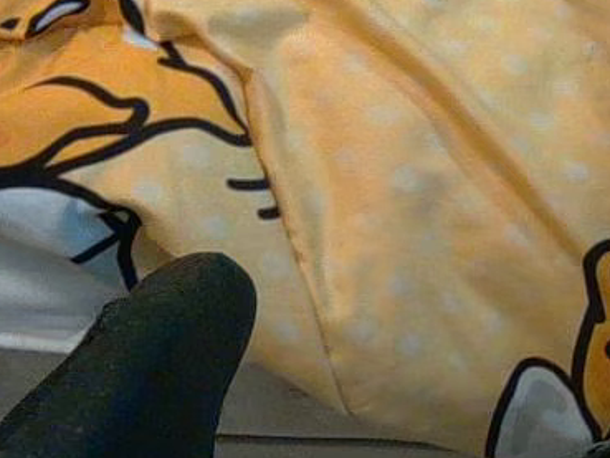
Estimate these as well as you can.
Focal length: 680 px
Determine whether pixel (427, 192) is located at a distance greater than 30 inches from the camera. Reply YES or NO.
NO
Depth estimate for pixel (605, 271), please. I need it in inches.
11.9 inches
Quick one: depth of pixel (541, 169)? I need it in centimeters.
30.1 centimeters
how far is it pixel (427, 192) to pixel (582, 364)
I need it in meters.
0.122 meters
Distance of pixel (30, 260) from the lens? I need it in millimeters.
354 millimeters
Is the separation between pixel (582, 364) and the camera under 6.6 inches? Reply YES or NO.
NO
